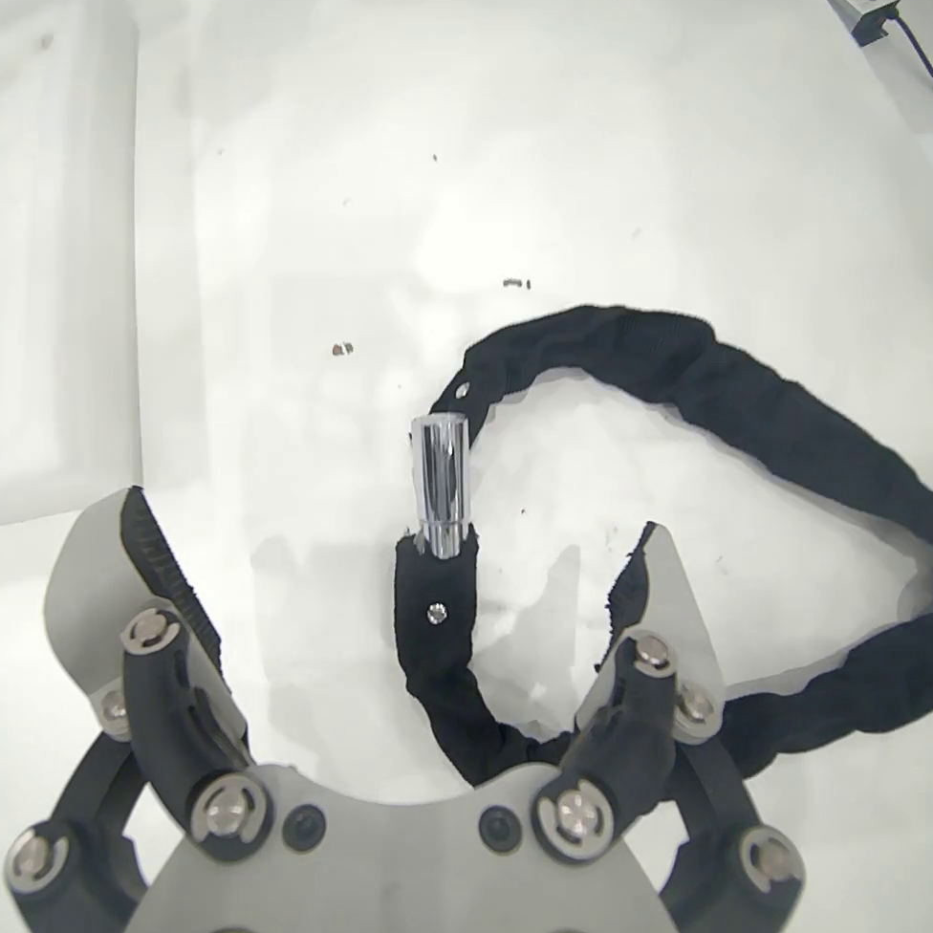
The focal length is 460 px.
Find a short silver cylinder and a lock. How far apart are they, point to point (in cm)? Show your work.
Short silver cylinder: pixel (440, 472), depth: about 14.8 cm
Lock: pixel (782, 425), depth: about 15.8 cm
Difference in the image plane: about 12.4 cm
Depth difference = 15.8 - 14.8 = 1.0 cm
Distance = sqrt(difference in the image plane^2 + depth difference^2) = sqrt(12.4^2 + 1.0^2) = 12.4 cm
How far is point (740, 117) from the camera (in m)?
0.196
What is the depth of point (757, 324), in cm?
18.0
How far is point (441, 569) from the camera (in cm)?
15.5
